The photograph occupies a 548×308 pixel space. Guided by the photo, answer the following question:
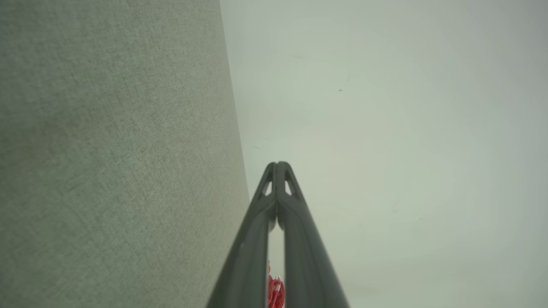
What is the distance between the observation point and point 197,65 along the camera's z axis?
291mm

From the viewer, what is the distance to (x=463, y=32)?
422mm

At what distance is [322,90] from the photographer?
0.52 m

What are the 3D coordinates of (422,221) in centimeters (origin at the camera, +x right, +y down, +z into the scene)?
(47.3, 18.9, 65.0)

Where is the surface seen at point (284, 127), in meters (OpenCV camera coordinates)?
(0.024, -0.094, 0.558)

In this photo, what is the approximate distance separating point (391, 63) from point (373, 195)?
366mm

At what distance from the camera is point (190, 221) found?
0.26 metres

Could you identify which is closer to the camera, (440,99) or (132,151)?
(132,151)

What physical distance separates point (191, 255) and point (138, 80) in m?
0.21

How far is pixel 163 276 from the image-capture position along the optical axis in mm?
209

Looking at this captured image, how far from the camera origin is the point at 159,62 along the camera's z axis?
205 mm

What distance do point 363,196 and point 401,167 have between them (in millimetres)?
136

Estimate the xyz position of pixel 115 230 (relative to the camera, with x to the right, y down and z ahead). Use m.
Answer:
(-0.123, 0.052, 0.154)

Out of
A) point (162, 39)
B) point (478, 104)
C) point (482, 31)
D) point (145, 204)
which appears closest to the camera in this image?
point (145, 204)

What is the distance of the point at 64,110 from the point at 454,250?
3.267 ft

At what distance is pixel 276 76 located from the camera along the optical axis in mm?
514

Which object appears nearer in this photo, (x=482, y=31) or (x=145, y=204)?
(x=145, y=204)

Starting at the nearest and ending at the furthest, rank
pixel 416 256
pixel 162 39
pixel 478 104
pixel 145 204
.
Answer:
pixel 145 204, pixel 162 39, pixel 478 104, pixel 416 256

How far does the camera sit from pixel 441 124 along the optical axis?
0.52m

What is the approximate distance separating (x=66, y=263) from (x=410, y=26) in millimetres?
641

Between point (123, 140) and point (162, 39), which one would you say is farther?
point (162, 39)

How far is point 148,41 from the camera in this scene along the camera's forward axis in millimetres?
188

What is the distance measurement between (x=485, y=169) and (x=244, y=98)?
27.67 inches
